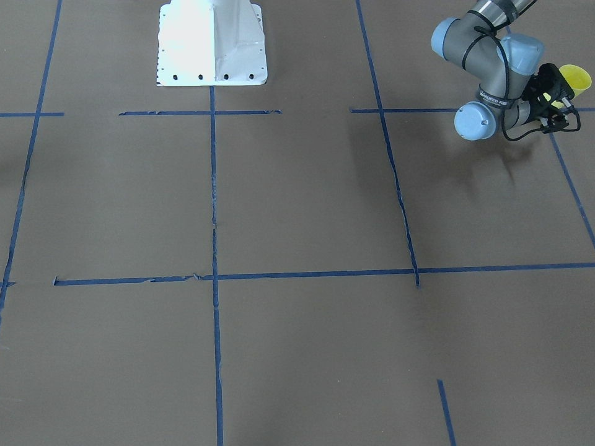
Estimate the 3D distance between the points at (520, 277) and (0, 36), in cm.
131.3
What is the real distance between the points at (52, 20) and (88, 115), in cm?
32.3
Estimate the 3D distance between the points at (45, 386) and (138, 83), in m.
0.684
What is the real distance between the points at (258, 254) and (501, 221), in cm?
53.2
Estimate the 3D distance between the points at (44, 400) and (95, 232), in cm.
31.7
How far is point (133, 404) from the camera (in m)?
0.738
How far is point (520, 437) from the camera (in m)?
0.747
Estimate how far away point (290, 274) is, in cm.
84.4
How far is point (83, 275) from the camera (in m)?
0.824
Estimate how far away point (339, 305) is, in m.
0.822
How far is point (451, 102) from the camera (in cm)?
104.5
